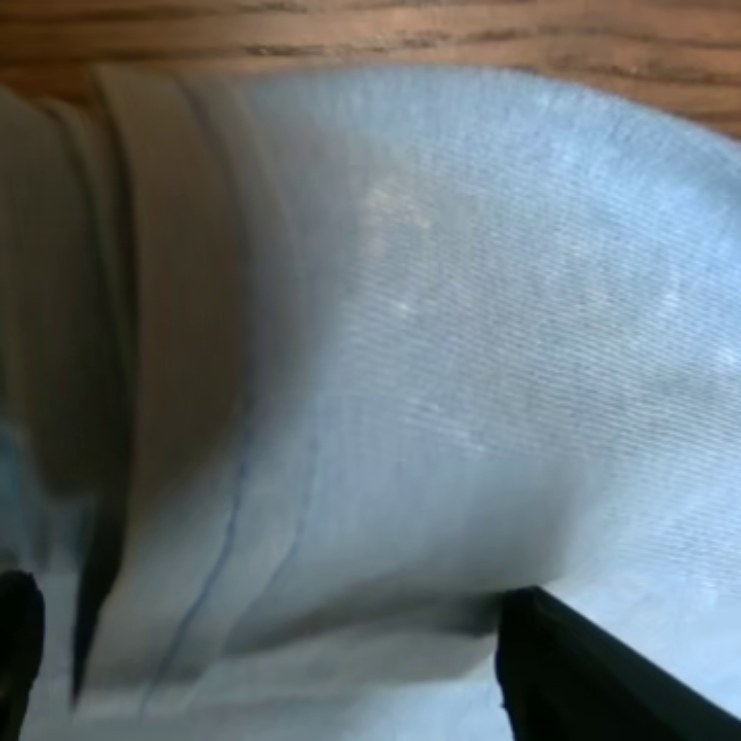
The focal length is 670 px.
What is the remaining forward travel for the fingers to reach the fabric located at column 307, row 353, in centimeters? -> 1.1
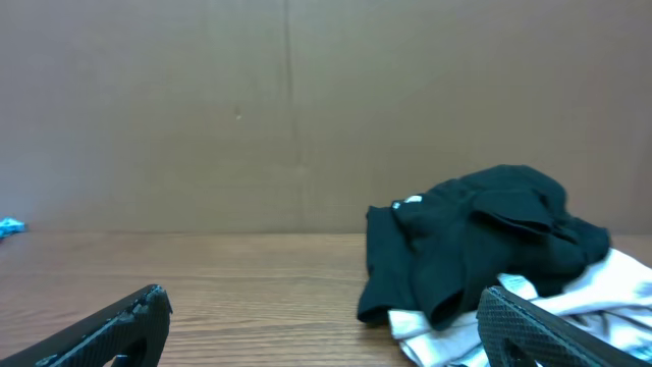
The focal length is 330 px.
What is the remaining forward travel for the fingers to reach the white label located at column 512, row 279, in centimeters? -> 18.4
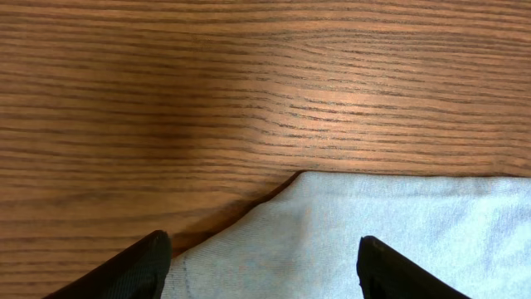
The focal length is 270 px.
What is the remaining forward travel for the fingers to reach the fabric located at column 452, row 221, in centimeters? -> 4.2
